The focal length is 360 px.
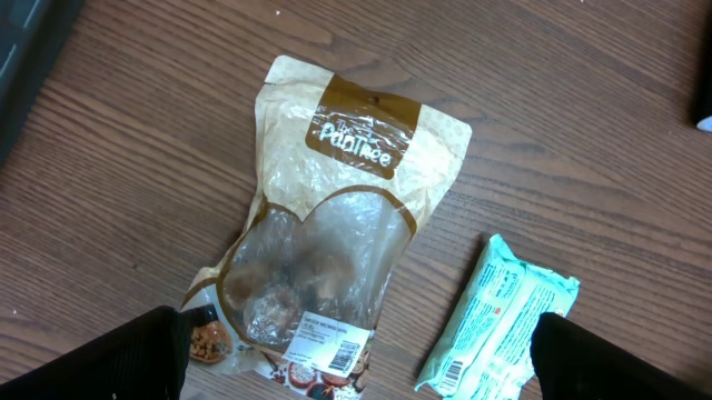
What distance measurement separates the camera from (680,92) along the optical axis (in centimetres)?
29.2

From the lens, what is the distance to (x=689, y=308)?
0.969 ft

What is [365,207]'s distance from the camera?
0.253 m

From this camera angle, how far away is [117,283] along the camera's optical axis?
0.260 m

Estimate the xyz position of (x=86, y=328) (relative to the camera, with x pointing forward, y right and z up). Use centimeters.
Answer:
(25.8, -19.6, -9.2)

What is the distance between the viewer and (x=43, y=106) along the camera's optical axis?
25.4 cm

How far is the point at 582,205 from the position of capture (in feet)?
0.942

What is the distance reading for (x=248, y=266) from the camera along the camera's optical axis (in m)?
0.232

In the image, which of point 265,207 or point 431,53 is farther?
point 431,53

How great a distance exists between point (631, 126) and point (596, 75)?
0.050 metres

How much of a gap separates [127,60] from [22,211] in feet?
0.428

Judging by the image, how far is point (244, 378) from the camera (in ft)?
0.878

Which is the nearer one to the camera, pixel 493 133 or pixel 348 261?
pixel 348 261

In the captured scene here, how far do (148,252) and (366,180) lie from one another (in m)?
0.167

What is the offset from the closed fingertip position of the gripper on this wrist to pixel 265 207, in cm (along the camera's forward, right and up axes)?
(13.8, -5.9, 3.0)

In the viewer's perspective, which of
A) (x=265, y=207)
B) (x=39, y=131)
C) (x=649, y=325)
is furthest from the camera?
(x=649, y=325)

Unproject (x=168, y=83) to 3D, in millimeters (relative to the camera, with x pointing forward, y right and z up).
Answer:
(261, -137, 85)

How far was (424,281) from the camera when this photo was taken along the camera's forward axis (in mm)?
278

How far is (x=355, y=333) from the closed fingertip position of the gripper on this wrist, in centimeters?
15.5

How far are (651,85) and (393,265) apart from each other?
0.257 meters

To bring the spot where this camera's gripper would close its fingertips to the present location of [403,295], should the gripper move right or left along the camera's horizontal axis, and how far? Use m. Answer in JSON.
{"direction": "right", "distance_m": 0.036}

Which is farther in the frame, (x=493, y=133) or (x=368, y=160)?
(x=493, y=133)

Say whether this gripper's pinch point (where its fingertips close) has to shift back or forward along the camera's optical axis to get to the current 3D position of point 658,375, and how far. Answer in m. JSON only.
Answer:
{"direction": "back", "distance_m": 0.032}

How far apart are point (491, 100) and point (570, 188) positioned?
95 millimetres

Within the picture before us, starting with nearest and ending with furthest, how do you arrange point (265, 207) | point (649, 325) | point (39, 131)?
point (265, 207) < point (39, 131) < point (649, 325)

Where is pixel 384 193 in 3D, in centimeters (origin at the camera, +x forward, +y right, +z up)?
(25.8, 1.9, 0.5)

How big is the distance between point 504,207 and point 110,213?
29.4 cm
